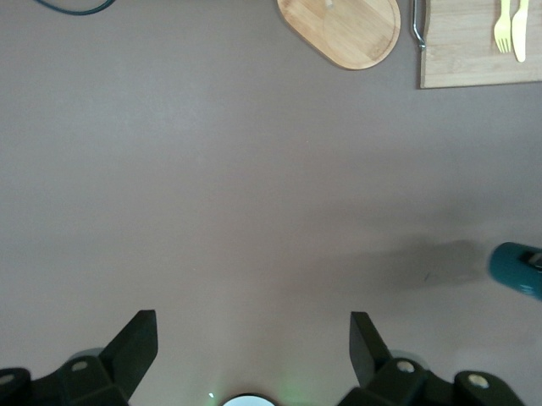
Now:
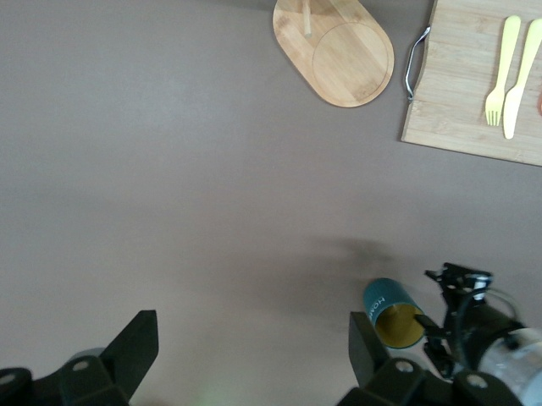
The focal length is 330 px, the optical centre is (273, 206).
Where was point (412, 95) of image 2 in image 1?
[423, 42]
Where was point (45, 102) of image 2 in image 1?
[75, 133]
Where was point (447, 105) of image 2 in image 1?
[458, 43]
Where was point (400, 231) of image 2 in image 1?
[436, 173]
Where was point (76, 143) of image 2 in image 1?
[114, 164]
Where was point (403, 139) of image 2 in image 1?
[423, 86]
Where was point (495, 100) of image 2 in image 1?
[503, 27]
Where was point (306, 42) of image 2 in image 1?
[313, 15]
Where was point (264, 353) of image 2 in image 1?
[335, 317]
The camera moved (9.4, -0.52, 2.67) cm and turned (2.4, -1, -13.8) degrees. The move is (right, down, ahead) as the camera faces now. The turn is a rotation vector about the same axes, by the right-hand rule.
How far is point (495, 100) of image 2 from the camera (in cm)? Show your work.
Same point in image 1: (503, 27)
Lens distortion: small
Without the rotation = (503, 27) rotated by (-2.4, 1, 13.8) degrees = (542, 102)
Parallax in x = 542 − 495 = 47 px
Pixels from centre = 542 − 273 = 269 px
Depth = (focal length × move right − pixels from centre × move ahead) / parallax = (330 × 9.4 − 269 × 2.67) / 47 = (3102 − 718.23) / 47 = 2383.77 / 47 = 50.7 cm
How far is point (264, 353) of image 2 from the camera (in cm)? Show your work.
Same point in image 1: (335, 317)
Lens distortion: small
Without the rotation = (335, 317) rotated by (-2.4, 1, 13.8) degrees = (311, 345)
Parallax in x = 311 − 264 = 47 px
Pixels from centre = 311 − 273 = 38 px
Depth = (focal length × move right − pixels from centre × move ahead) / parallax = (330 × 9.4 − 38 × 2.67) / 47 = (3102 − 101.46) / 47 = 3000.54 / 47 = 63.8 cm
